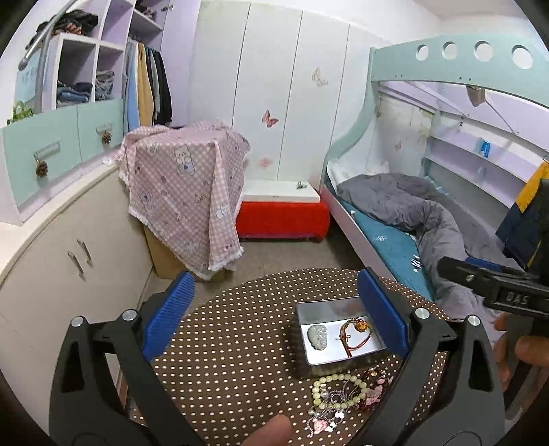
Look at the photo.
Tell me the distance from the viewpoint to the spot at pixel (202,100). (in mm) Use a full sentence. The camera is separated from the spot at pixel (202,100) by 1316 millimeters.
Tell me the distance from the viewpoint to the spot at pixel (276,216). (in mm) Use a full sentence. The camera is separated from the spot at pixel (276,216) by 1469 millimeters.
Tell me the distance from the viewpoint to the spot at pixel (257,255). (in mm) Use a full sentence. The camera is separated from the spot at pixel (257,255) by 1465 millimeters.
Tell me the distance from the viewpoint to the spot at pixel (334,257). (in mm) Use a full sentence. The camera is separated from the spot at pixel (334,257) by 1521 millimeters.
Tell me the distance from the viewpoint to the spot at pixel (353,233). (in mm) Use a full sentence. The camera is separated from the spot at pixel (353,233) by 1228 millimeters.
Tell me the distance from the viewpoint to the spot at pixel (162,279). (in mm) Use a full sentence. The camera is separated from the spot at pixel (162,279) by 1123 millimeters.
